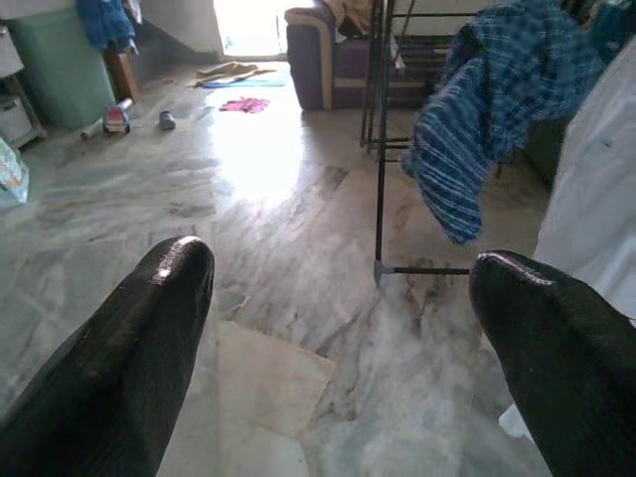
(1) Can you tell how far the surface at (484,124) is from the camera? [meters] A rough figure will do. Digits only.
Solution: 0.45
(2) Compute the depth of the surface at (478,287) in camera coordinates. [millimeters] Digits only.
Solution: 100
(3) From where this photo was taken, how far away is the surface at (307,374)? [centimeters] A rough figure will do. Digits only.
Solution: 93
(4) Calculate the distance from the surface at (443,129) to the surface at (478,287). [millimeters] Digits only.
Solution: 356
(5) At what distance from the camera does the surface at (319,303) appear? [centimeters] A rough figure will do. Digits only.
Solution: 109
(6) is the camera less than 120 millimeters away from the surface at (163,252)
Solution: yes
